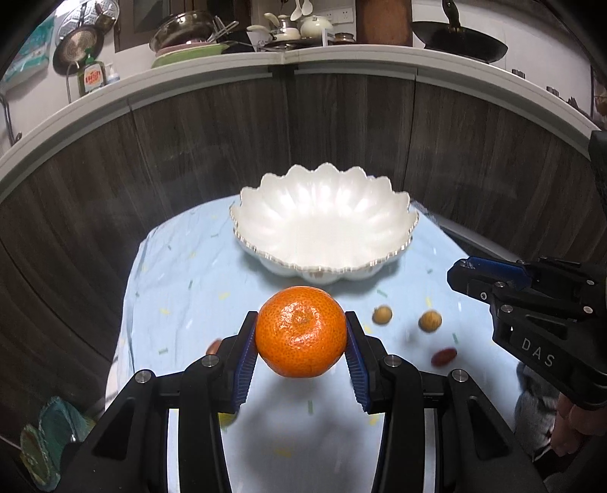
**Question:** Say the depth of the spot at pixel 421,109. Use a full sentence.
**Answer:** Relative to the camera, the spot at pixel 421,109 sits at a depth of 379 mm.

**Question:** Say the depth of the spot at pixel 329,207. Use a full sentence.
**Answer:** Relative to the camera, the spot at pixel 329,207 sits at a depth of 439 mm.

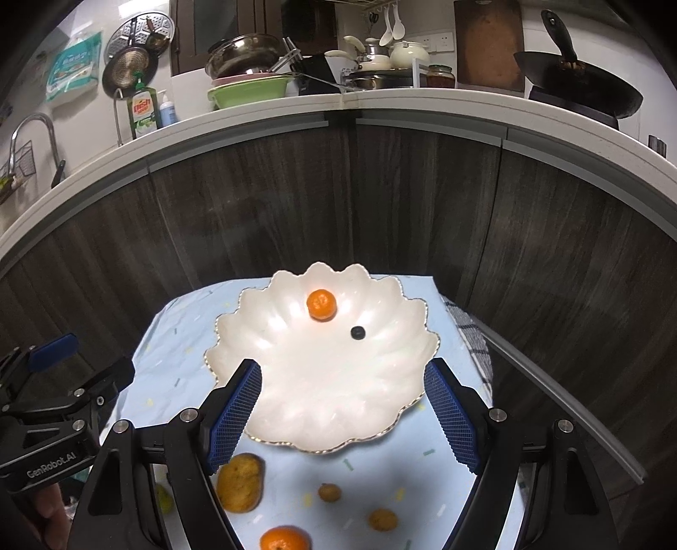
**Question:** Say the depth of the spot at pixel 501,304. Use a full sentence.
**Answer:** Relative to the camera, the spot at pixel 501,304 sits at a depth of 387 mm.

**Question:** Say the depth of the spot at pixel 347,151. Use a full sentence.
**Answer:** Relative to the camera, the spot at pixel 347,151 sits at a depth of 573 mm.

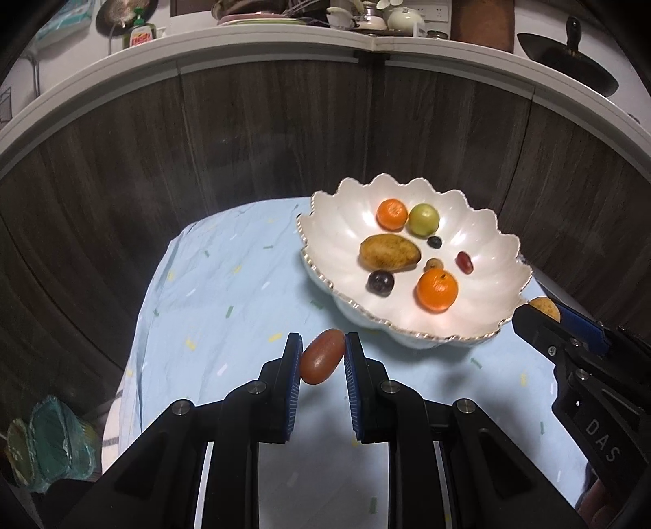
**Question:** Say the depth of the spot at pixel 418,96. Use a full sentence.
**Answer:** Relative to the camera, the spot at pixel 418,96 sits at a depth of 415 mm.

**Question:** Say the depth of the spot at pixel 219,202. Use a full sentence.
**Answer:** Relative to the camera, the spot at pixel 219,202 sits at a depth of 453 mm.

